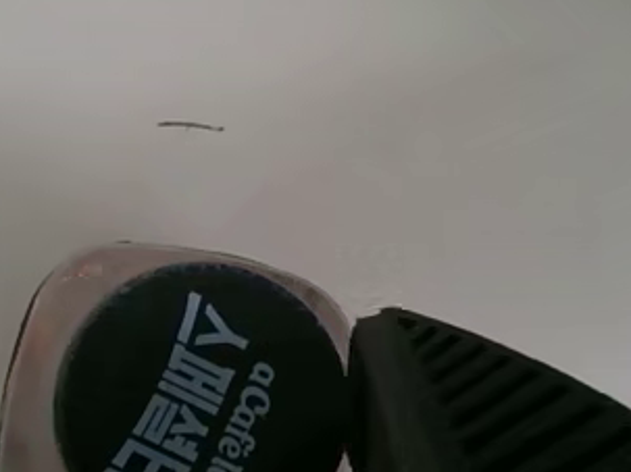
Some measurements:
(1) At what distance from the camera does pixel (344, 65) appear? Answer in cm. Tell me briefly.
Solution: Along the camera's viewing axis, pixel (344, 65) is 30.5 cm out.
(2) How much distance separates the camera from pixel (323, 1)? Answer in cm. Tell me briefly.
Solution: Measured from the camera, pixel (323, 1) is 30.9 cm away.
(3) At what distance from the camera does pixel (278, 213) appear? Answer in cm. Tell me briefly.
Solution: Measured from the camera, pixel (278, 213) is 28.5 cm away.
(4) Less than 41 cm between the lens and pixel (294, 238)? Return a boolean.
Solution: True
(5) In three-dimensional space, how far apart are pixel (294, 238) and pixel (515, 423)? Answer in cm. Tell me briefly.
Solution: The distance from pixel (294, 238) to pixel (515, 423) is 19.2 cm.
(6) Now find how far pixel (26, 40) is from pixel (53, 175). Answer in cm. Tell me briefly.
Solution: The distance separating pixel (53, 175) and pixel (26, 40) is roughly 5.1 cm.
(7) is pixel (515, 423) behind pixel (26, 40) depth-wise
Return a boolean.
Solution: False
(8) How far away does pixel (53, 175) sit from the point where this was shot? Answer in cm. Tell me briefly.
Solution: The camera is separated from pixel (53, 175) by 27.0 cm.
